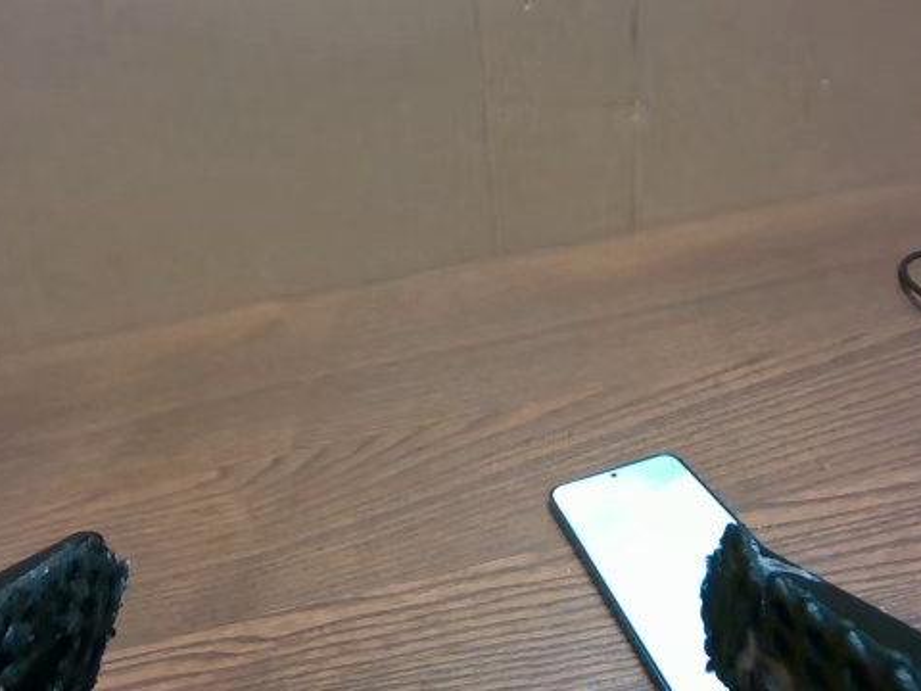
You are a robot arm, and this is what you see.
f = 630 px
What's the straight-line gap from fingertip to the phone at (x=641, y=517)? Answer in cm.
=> ~24.1 cm
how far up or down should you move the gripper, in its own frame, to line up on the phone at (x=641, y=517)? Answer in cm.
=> down by 13.6 cm
